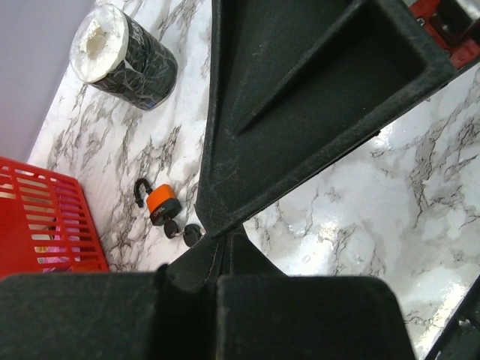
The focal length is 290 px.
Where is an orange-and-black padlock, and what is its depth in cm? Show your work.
Location: (163, 205)
Edge pixels: (147, 205), (170, 186)
Span in pixels = √((170 − 147)² + (205 − 186)²) = 30 px
Physical span ≈ 4.0 cm
Depth = focal length × physical span ÷ span in pixels = 290 × 4.0 ÷ 30 = 38.7 cm
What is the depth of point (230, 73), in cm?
9.0
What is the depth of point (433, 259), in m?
0.267
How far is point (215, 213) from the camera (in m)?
0.101
